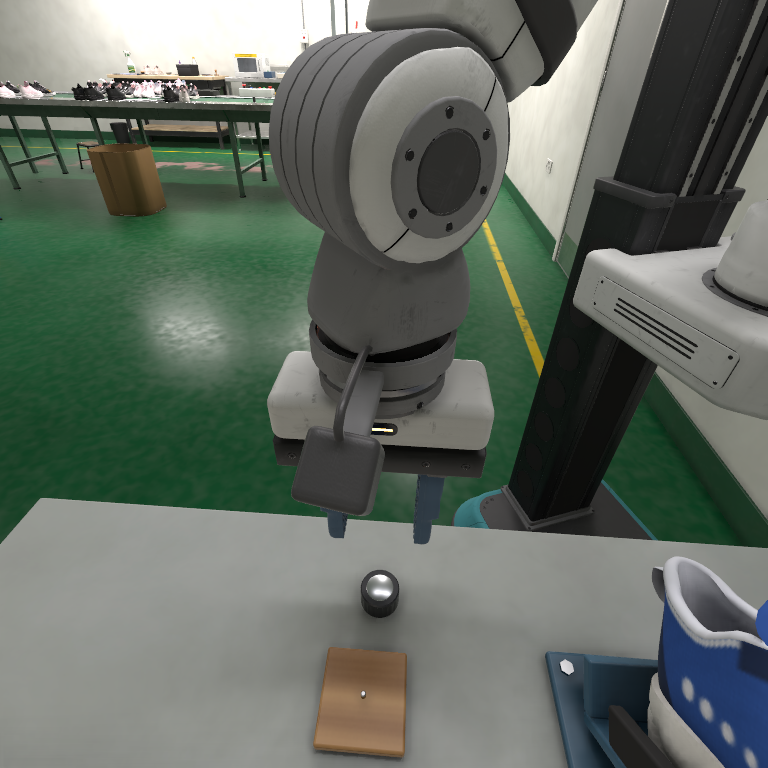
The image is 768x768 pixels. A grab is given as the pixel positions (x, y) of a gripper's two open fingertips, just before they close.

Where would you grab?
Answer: [[349, 596], [410, 597]]

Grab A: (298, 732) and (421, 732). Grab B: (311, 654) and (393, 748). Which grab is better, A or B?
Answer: A

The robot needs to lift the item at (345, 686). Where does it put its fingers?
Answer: [[306, 694], [421, 704]]

